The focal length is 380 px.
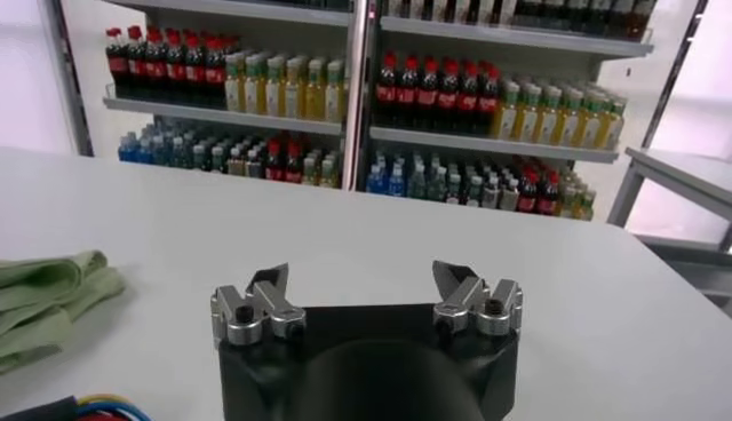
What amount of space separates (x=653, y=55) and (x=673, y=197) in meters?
1.004

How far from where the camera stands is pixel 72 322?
0.969ft

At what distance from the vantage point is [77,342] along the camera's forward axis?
279 millimetres

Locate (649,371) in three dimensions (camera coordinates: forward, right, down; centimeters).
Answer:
(30.7, 22.8, 12.8)

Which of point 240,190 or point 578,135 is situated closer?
point 240,190

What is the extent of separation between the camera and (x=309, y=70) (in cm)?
134.7

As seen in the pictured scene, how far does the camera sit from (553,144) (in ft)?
4.434

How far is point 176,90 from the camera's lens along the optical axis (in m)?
1.400

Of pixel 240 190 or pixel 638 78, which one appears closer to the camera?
pixel 240 190

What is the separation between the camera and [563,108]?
1.307 meters

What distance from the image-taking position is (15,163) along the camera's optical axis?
0.563 m

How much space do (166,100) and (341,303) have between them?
54.25 inches

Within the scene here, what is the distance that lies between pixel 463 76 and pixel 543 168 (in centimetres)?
49.1

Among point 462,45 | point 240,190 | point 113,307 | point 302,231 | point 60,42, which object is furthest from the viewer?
point 60,42

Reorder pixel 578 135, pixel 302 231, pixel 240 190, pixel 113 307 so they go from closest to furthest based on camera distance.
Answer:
1. pixel 113 307
2. pixel 302 231
3. pixel 240 190
4. pixel 578 135

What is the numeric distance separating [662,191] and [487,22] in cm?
144.8

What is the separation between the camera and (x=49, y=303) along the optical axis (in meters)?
0.294

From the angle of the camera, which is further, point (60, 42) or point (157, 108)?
point (60, 42)

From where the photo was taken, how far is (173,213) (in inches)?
18.65

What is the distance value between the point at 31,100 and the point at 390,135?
2.115 metres

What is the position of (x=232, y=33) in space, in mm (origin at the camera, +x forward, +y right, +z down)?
(1571, -573, -753)

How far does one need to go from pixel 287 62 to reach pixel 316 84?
12.4cm

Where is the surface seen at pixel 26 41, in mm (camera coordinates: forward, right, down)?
(1961, -1784, -897)
